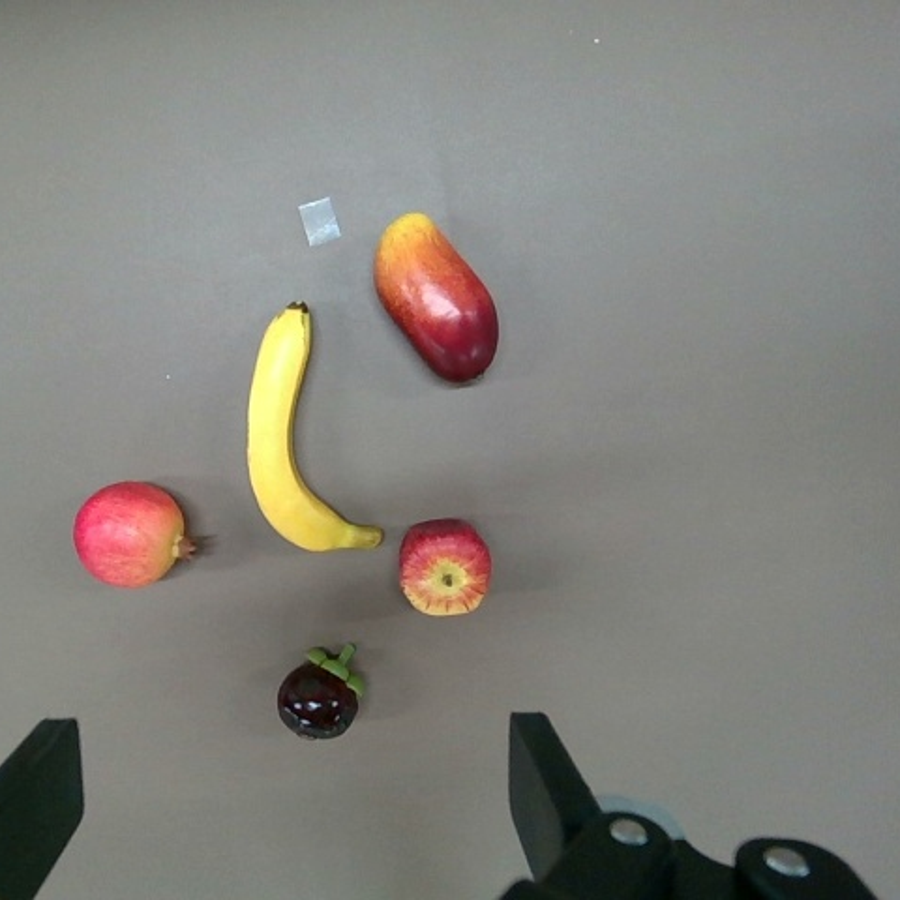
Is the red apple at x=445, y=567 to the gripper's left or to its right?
right
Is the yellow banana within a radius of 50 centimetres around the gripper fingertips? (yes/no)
Yes
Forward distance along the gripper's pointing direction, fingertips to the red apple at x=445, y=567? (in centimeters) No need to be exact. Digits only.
34
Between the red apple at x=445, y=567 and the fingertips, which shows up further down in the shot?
The fingertips
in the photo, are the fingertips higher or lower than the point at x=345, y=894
Higher
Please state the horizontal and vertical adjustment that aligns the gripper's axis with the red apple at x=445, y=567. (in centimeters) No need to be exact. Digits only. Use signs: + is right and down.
(8, 4)
